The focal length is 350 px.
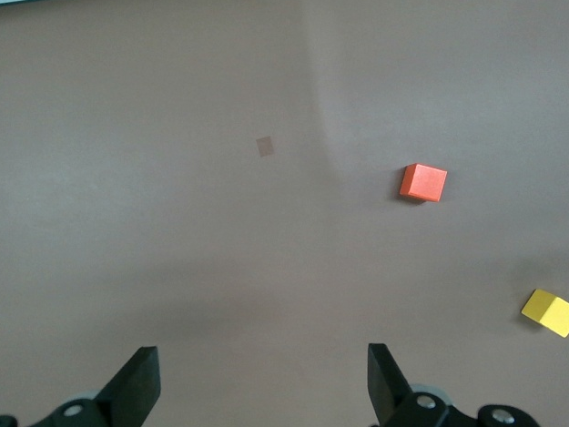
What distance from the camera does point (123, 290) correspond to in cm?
60.5

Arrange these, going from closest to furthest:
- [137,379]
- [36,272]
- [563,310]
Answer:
[137,379]
[563,310]
[36,272]

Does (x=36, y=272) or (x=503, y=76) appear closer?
(x=503, y=76)

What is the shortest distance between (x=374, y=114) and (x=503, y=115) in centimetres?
21.2

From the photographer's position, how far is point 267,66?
1.888 ft

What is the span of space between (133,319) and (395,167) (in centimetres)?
51.5

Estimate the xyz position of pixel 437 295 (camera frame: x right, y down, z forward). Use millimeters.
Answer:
(260, 139, 592)

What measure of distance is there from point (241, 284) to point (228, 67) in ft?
1.18

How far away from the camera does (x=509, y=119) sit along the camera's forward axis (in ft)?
1.88

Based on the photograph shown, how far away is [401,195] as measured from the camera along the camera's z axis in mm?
583

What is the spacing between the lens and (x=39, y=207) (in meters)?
0.60

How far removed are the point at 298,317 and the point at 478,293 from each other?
0.31m

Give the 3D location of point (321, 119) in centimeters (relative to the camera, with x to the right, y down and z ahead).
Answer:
(6.1, -15.3, 57.9)

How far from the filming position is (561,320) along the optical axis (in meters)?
0.54

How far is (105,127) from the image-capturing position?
0.59m

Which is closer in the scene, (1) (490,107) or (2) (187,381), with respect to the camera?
(1) (490,107)

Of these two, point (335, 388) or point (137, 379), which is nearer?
point (137, 379)

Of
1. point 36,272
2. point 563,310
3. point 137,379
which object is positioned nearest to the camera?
point 137,379

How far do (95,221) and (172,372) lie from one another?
0.29 metres

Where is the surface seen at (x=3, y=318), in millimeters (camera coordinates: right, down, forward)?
(-491, 183, 613)

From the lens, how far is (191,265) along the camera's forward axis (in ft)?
1.97

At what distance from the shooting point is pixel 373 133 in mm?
578

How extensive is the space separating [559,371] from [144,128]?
0.82 m
